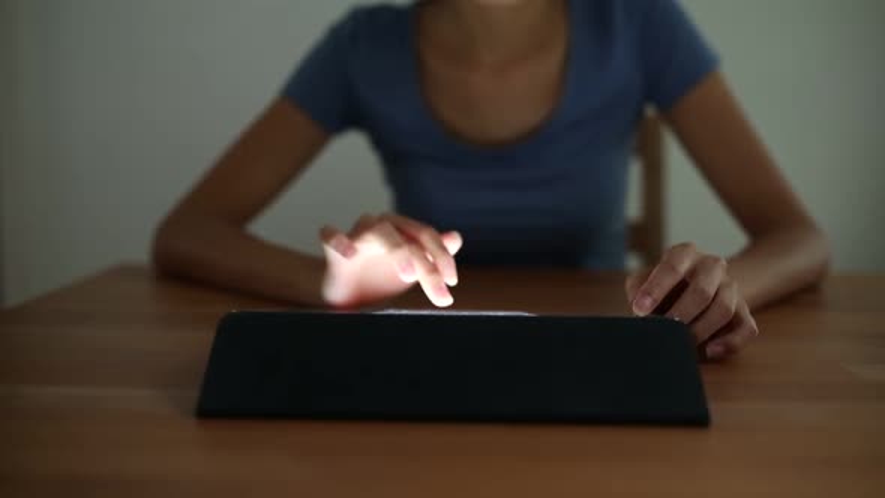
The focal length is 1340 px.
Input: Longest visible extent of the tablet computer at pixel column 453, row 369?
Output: 24.0 cm
